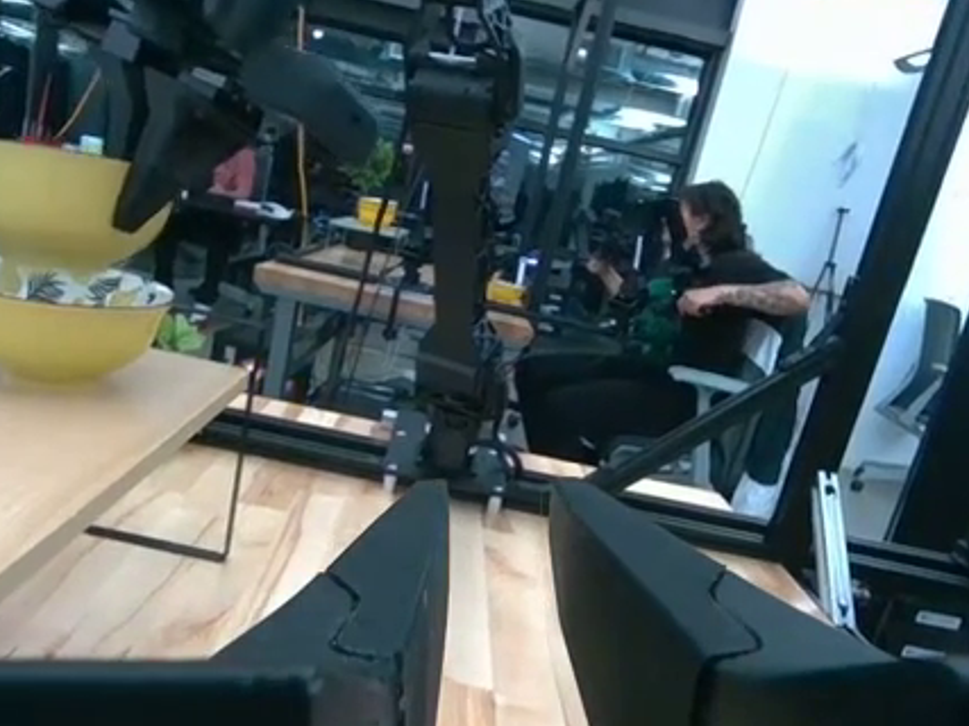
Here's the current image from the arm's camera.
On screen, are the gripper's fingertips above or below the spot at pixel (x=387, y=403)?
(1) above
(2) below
2
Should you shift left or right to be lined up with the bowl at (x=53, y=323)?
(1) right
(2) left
2
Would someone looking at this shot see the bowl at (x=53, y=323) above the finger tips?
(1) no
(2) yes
2
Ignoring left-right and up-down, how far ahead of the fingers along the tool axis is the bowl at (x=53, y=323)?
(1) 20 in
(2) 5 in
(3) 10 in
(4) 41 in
3
